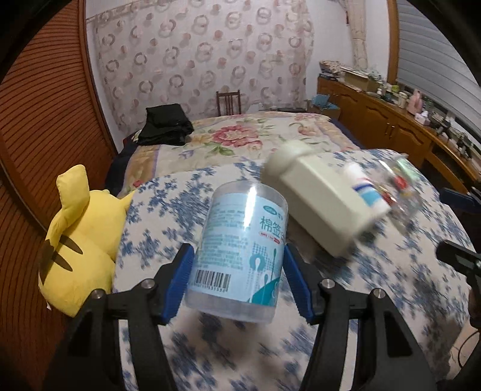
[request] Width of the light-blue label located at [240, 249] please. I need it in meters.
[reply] 0.046
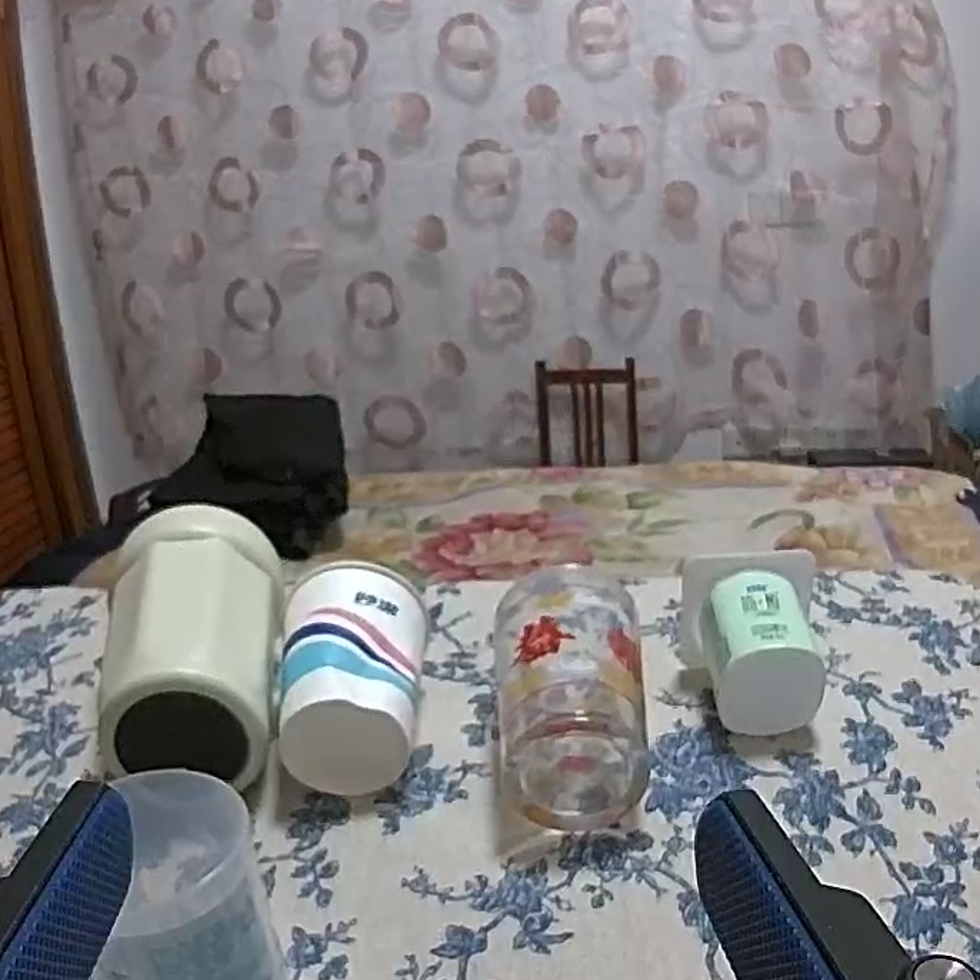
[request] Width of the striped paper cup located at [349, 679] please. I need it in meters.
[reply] 0.058
